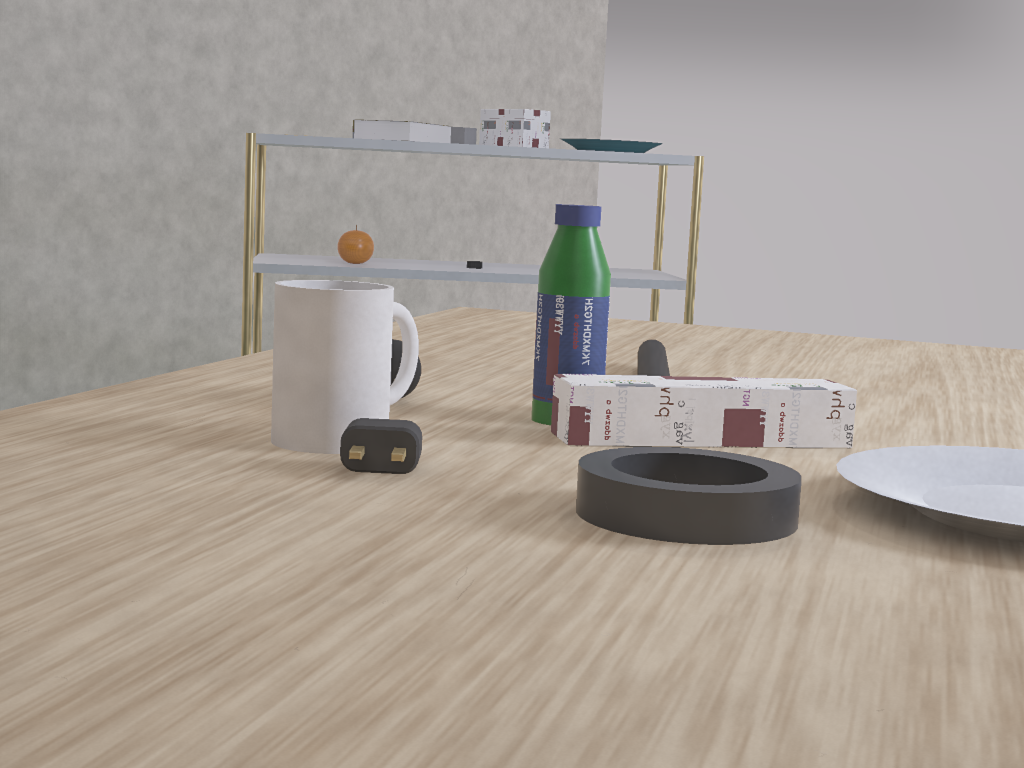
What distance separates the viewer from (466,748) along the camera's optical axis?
0.405 metres

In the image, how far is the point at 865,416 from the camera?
104.3 cm

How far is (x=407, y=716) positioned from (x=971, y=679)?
7.66 inches

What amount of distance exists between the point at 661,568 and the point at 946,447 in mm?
298

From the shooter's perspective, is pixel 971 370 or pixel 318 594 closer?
pixel 318 594

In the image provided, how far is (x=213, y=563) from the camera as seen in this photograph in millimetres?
579

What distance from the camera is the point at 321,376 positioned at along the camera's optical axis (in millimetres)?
805

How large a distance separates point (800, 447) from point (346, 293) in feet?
1.000

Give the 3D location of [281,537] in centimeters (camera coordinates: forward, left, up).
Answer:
(62.5, 10.0, -6.7)

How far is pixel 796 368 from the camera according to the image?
1.303 meters

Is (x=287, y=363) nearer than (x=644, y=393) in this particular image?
Yes

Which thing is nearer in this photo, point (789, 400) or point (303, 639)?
point (303, 639)

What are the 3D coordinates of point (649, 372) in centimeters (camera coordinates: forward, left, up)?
(103.9, -9.9, 0.8)

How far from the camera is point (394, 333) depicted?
1.425 meters

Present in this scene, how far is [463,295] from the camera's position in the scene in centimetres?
581.9

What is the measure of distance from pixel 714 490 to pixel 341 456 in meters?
0.215

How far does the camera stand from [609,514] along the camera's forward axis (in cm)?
66.5
